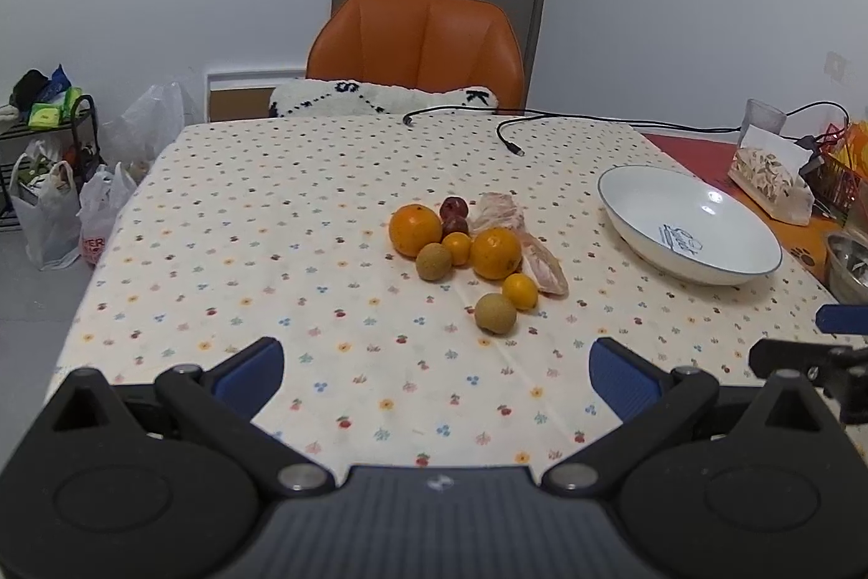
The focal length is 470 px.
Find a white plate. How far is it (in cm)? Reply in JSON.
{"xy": [694, 232], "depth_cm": 44.7}
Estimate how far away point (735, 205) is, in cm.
45.3
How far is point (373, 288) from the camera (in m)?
0.329
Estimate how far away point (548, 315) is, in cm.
32.4
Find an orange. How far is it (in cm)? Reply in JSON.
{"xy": [414, 227], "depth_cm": 35.2}
